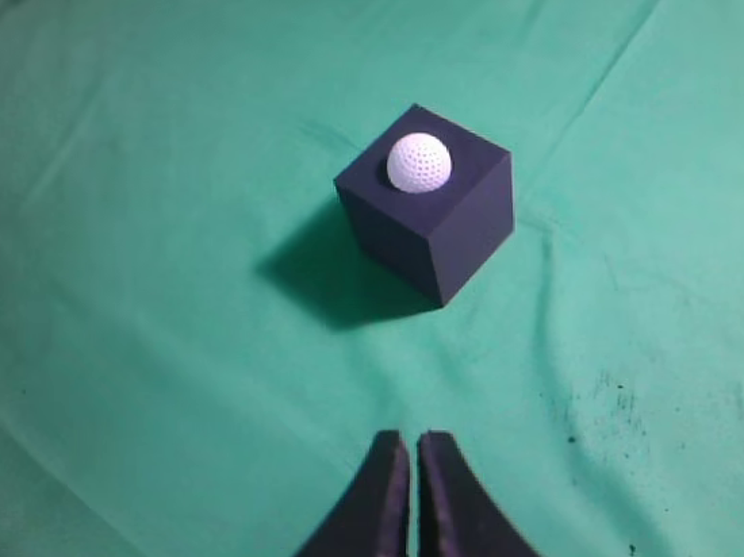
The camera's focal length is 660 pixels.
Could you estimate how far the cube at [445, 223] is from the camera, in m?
Estimated at 0.395 metres.
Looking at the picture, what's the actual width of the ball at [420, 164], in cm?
roughly 3.9 centimetres
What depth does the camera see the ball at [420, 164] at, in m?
Around 0.403 metres.
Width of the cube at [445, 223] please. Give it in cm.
Best guess: 11.3 centimetres.
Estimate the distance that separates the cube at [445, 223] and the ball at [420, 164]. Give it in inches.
Straight line: 1.6 inches.
